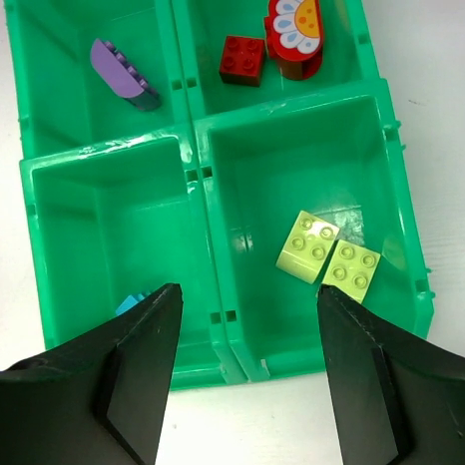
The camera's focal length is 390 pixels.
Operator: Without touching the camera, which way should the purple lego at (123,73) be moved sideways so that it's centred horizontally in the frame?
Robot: Right.
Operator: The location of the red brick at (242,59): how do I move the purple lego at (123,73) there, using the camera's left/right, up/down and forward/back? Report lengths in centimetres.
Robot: Right 9.4 centimeters, up 1.2 centimeters, forward 0.2 centimeters.
